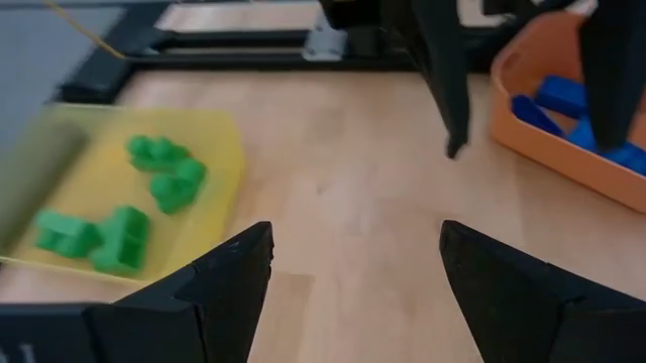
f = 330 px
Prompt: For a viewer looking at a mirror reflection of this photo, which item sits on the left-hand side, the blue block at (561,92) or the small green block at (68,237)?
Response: The blue block

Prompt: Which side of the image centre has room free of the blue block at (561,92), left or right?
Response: Left

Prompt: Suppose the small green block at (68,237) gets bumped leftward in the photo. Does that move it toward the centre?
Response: No

